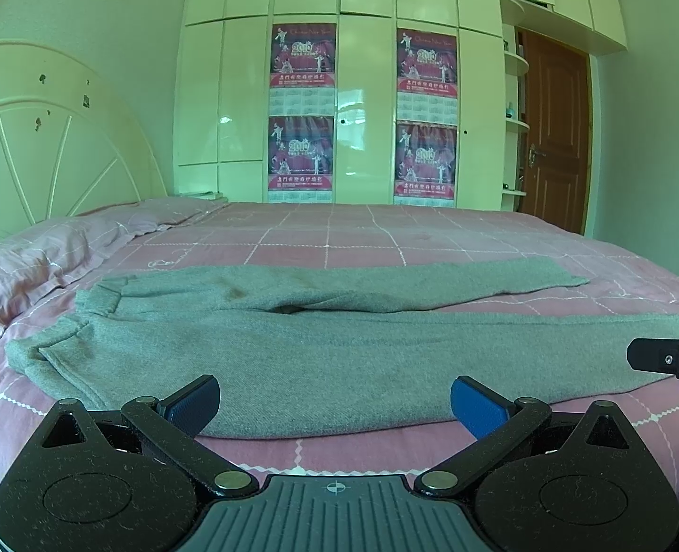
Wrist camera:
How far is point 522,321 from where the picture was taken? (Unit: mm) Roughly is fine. 382 mm
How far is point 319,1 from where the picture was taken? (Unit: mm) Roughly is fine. 1629 mm
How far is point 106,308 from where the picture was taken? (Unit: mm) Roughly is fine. 360 mm
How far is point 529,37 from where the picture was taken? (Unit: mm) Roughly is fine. 2044 mm
